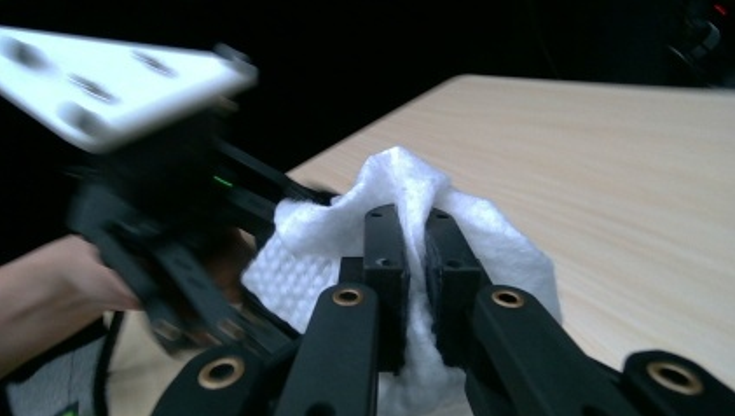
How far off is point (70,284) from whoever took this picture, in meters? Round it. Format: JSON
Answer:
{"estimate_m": 0.20}
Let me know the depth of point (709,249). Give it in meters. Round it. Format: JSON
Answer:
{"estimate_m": 0.24}
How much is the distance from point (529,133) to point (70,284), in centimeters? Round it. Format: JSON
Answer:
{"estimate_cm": 42}
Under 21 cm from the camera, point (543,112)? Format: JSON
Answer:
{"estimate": false}
